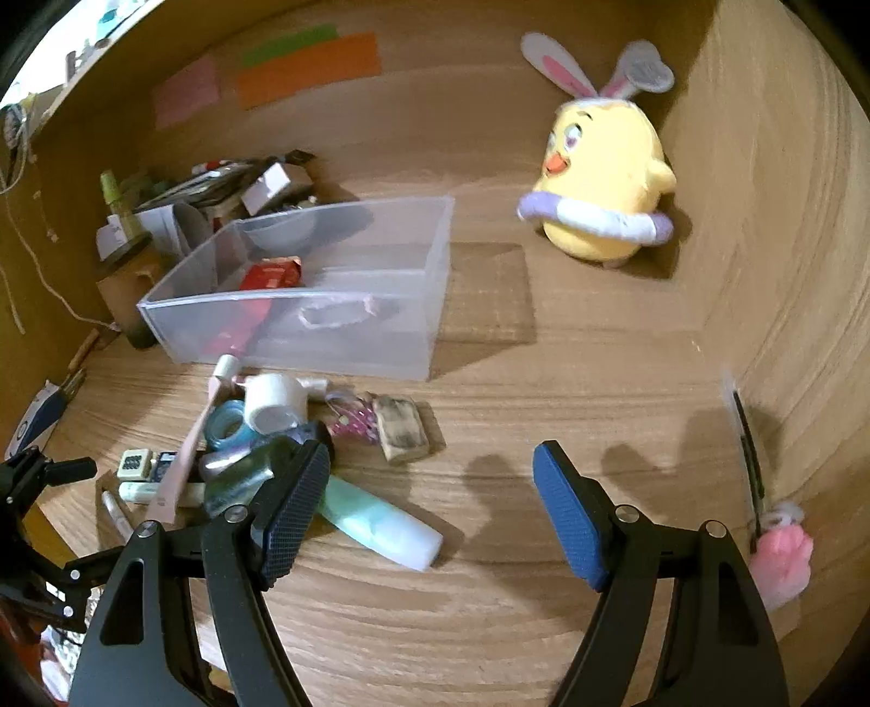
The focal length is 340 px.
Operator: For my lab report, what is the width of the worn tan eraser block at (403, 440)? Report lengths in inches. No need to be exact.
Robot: The worn tan eraser block at (403, 440): about 1 in.
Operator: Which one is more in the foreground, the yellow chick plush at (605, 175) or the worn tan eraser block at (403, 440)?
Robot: Going with the worn tan eraser block.
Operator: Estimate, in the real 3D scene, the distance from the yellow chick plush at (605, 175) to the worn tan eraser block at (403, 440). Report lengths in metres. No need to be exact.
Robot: Around 0.27 m, point to point.
